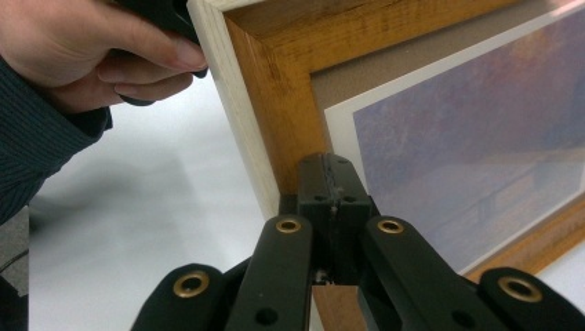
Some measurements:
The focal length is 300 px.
Tell me which of pixel column 15, row 50 and pixel column 83, row 106 sits nearer to the lens. Reply in plain English.
=> Of pixel column 15, row 50 and pixel column 83, row 106, the shallower in depth is pixel column 15, row 50.
is the camera less than 59 mm away from pixel column 435, row 62
Answer yes or no.
=> no
depth of pixel column 129, row 265
No need to be exact. Reply in plain English.
=> The camera sees pixel column 129, row 265 at a depth of 234 mm.
Compute the norm of the vector from pixel column 129, row 265 to pixel column 396, row 69. No need to be exact. Reply in plain English.
=> The estimated distance from pixel column 396, row 69 to pixel column 129, row 265 is 235 mm.
how much deeper in the frame is pixel column 116, row 312 than pixel column 315, row 134
No need to be exact. Reply in plain English.
=> Subtracting the depth of pixel column 315, row 134 from that of pixel column 116, row 312 gives 91 mm.
Pixel column 116, row 312 from pixel column 315, row 134, distance? No need to be exact. Reply in plain English.
=> From pixel column 116, row 312 to pixel column 315, row 134 it is 199 mm.
